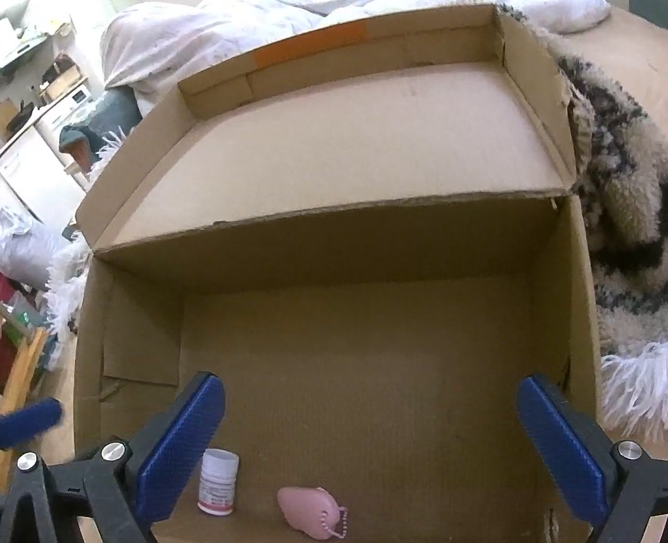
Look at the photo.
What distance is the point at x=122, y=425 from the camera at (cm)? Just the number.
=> 20
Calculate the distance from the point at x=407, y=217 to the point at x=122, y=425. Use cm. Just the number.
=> 23
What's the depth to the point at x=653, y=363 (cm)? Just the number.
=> 13
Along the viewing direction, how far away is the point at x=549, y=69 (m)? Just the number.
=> 0.12
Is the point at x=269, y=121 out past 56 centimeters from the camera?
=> No.
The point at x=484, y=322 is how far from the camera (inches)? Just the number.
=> 8
